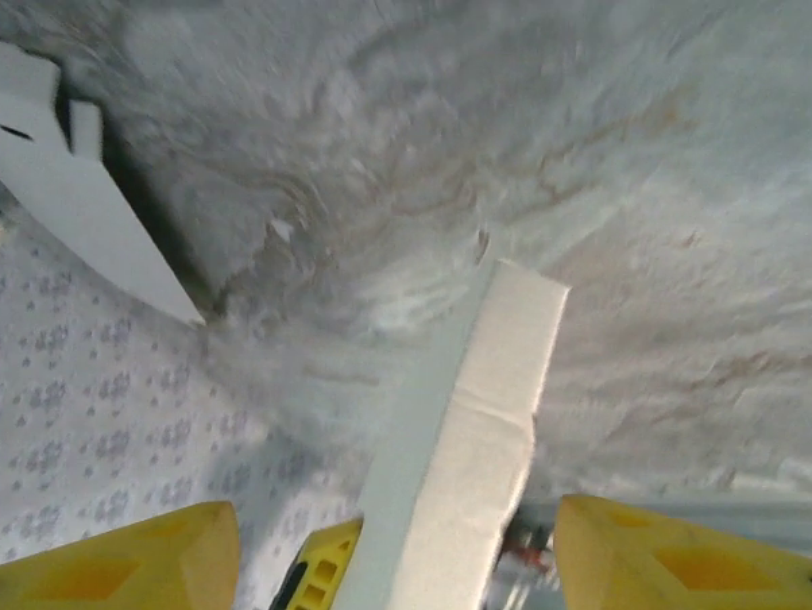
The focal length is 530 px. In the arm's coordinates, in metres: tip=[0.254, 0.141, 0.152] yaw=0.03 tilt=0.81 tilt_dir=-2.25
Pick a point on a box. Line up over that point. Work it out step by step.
Box: pixel (476, 431)
Going straight down, the gripper lands at: (663, 93)
Gap right in the image ~ -0.001 m
Gap up in the image ~ -0.055 m
Image right, in the arm's axes = (cos(yaw), sin(yaw)) = (cos(0.03), sin(0.03)) = (1.000, 0.030)
Image up, in the arm's axes = (-sin(yaw), cos(yaw)) = (-0.030, 1.000)
Move = gap right * image right + gap up * image up = -0.001 * (1.000, 0.030) + (-0.055) * (-0.030, 1.000) = (0.001, -0.055) m
New position = tip + move = (0.254, 0.141) + (0.001, -0.055) = (0.255, 0.086) m
Length of the move = sqrt(0.001**2 + (-0.055)**2) = 0.055 m
Lined up before the move (within 0.02 m)? 0.055 >= 0.02, so no
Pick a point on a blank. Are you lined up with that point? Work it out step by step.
Blank: pixel (54, 176)
Going straight down, the gripper lands at: (663, 93)
Gap right in the image ~ -0.390 m
Gap up in the image ~ -0.190 m
Image right, in the arm's axes = (cos(yaw), sin(yaw)) = (cos(0.03), sin(0.03)) = (1.000, 0.030)
Image up, in the arm's axes = (-sin(yaw), cos(yaw)) = (-0.030, 1.000)
Move = gap right * image right + gap up * image up = -0.390 * (1.000, 0.030) + (-0.190) * (-0.030, 1.000) = (-0.384, -0.202) m
New position = tip + move = (0.254, 0.141) + (-0.384, -0.202) = (-0.130, -0.061) m
Length of the move = sqrt((-0.384)**2 + (-0.202)**2) = 0.434 m
Lined up (within 0.02 m)? 0.434 >= 0.02, so no
